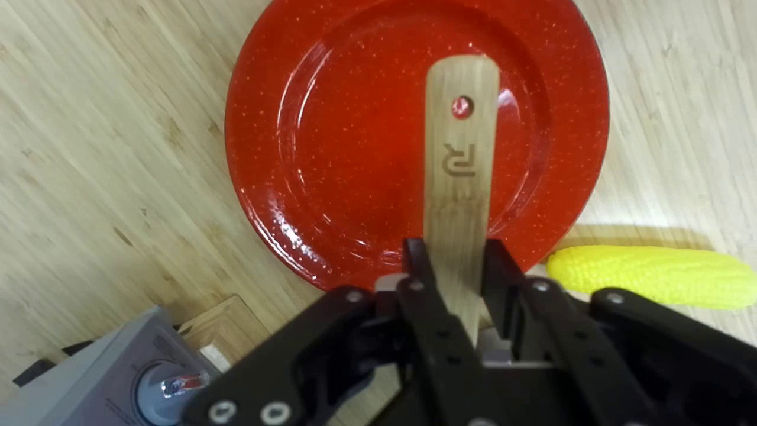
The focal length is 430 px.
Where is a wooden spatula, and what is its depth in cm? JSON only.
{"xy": [463, 76], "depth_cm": 14.1}
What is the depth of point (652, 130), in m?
0.317
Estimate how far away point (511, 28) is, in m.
0.275
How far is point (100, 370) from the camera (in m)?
0.240
